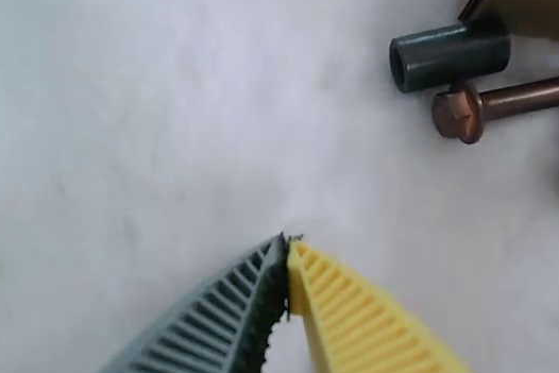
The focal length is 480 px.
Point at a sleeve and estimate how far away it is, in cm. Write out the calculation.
Location: (451, 57)
Edges: (391, 68), (509, 40)
Size in the image = √((509 - 391)² + (68 - 40)²) = 121 px
Physical size ≈ 3.7 cm
Distance = focal length × physical size / size in the image = 480 × 3.7 / 121 = 14.7 cm
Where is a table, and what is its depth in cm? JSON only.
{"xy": [131, 62], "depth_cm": 16.3}
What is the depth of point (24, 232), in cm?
15.2
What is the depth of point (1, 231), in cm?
15.3
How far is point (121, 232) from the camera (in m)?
0.153
